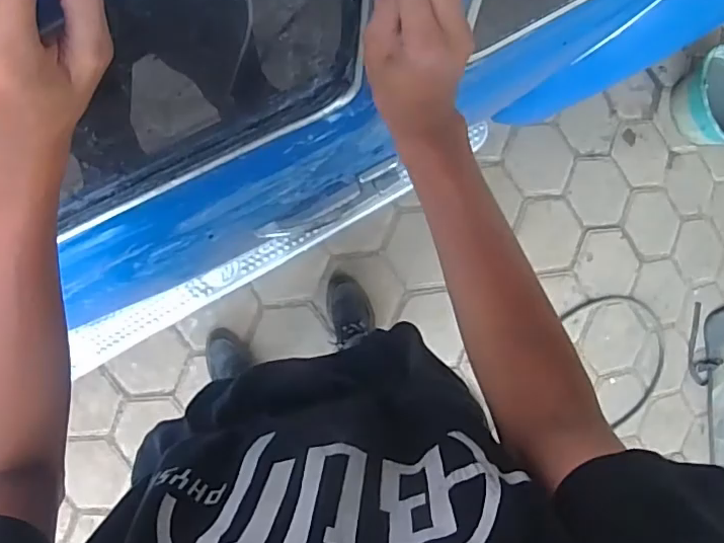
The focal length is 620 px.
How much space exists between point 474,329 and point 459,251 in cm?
5.6

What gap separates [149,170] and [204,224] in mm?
105

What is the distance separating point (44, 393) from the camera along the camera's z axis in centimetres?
34.1

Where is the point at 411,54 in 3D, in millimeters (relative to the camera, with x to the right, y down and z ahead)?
(31, -129, 356)

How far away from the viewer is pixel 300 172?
0.658 meters

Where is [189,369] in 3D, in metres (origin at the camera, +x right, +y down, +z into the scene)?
(-0.411, 0.242, 1.450)

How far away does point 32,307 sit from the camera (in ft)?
1.024

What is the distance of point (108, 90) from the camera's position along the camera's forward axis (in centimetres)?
39.8

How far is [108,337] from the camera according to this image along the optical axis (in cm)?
120.8

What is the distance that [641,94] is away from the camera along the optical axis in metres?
1.667

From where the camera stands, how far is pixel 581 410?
0.398 m

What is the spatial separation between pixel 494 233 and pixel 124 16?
28.2 centimetres

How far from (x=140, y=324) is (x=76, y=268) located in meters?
0.674

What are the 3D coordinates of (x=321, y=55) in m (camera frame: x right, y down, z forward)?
(-0.034, -0.188, 0.522)

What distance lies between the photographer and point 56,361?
35.1 centimetres

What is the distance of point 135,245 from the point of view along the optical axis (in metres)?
0.626
